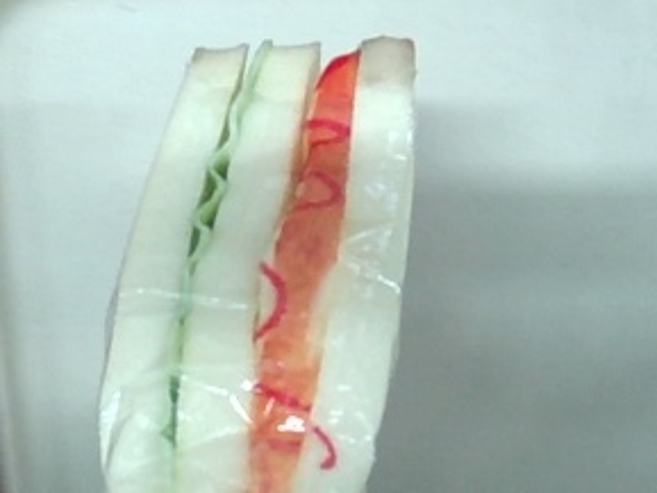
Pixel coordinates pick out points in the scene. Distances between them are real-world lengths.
As the crow flies, the spot at <546, 360> to the spot at <323, 57> is 12.4 cm.
From where the picture was taken, the spot at <571, 491> is about 30.8 cm away.
From the viewpoint of this photo, the spot at <244, 71> is 17.9 cm away.
Seen from the camera, the spot at <546, 360> lies at a depth of 29.6 cm.
In this image, the depth of the spot at <323, 57> is roughly 27.6 cm.
From where the picture was taken, the spot at <514, 266> is about 28.9 cm away.
